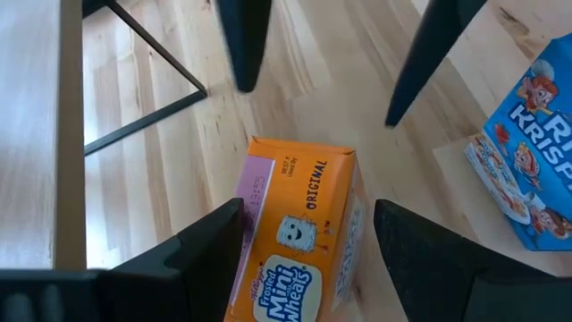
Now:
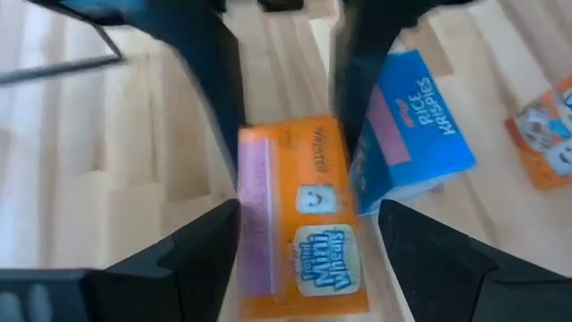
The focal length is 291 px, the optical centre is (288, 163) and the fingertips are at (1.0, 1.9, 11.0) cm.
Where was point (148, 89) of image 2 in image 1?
[239, 120]
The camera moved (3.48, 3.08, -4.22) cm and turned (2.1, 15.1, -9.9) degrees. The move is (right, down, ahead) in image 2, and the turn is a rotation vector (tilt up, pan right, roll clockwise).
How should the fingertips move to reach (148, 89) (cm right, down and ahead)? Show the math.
Match in image 1: (239, 120)
Lens distortion: small
Corrected for the turn = (239, 120) rotated by (-2.1, -15.1, 9.9) degrees = (164, 113)
Shift in y = 113 - 89 = 24 px
Pixels from centre = 113 - 163 = -50 px
Depth = (focal length * move down - pixels from centre * move ahead) / shift = (291 * 3.08 - (-50) * (-4.22)) / 24 = (896.28 - 211) / 24 = 685.28 / 24 = 28.6 cm
Right of the camera = (x - centre x) * depth / focal length = (148 - 288) * 28.6 / 291 = -13.8 cm
Down from the camera = (y - centre y) * depth / focal length = (89 - 163) * 28.6 / 291 = -7.3 cm
Offset = (right, down, depth) - fingertips = (-13.8, -7.3, 28.6) - (1.0, 1.9, 11.0) = (-14.8, -9.2, 17.6) cm
Between the fingers? no
